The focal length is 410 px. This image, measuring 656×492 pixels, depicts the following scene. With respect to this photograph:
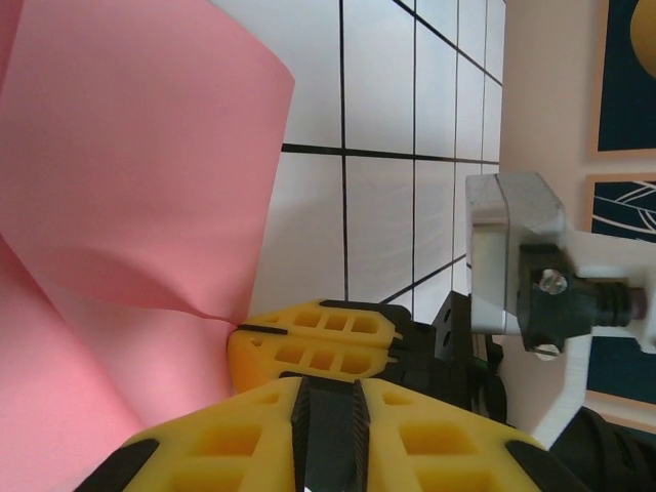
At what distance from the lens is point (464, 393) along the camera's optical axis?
5.12 inches

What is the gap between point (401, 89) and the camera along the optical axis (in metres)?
0.28

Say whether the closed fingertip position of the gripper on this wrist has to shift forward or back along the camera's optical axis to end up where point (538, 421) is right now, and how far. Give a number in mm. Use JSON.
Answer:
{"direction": "forward", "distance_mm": 25}

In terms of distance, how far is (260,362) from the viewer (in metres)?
0.14

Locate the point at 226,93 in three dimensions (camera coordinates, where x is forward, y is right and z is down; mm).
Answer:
(154, -38, -59)

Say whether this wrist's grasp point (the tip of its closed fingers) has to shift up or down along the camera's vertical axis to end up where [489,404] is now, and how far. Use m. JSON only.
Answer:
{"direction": "down", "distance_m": 0.018}

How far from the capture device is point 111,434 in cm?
12.7

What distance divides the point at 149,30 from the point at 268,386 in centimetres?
11.5

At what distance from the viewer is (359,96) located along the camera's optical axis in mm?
234

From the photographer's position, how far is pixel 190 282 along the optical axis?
5.80 inches

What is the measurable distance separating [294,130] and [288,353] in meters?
0.10

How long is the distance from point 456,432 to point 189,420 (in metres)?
0.05

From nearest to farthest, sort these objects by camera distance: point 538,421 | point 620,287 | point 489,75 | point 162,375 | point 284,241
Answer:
point 620,287 → point 538,421 → point 162,375 → point 284,241 → point 489,75

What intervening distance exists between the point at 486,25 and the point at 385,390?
0.48m

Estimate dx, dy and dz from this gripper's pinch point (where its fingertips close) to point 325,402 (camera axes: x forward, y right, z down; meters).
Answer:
(0.032, -0.002, 0.014)

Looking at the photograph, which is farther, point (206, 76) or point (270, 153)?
point (270, 153)

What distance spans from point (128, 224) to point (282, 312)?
7.0 centimetres

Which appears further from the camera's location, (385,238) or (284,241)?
(385,238)

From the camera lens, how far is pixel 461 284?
438 millimetres

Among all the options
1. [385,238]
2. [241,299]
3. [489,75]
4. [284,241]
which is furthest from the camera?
[489,75]

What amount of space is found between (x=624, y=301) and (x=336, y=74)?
0.559ft

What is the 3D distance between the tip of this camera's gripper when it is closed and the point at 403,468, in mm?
39

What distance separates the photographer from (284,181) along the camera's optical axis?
186mm

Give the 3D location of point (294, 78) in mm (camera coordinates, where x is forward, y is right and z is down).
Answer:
(186, -14, -78)

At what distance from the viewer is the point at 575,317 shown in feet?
0.33

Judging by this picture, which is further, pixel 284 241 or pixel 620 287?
pixel 284 241

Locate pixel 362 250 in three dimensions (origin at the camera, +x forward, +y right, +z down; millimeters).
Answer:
(251, 22, 1)
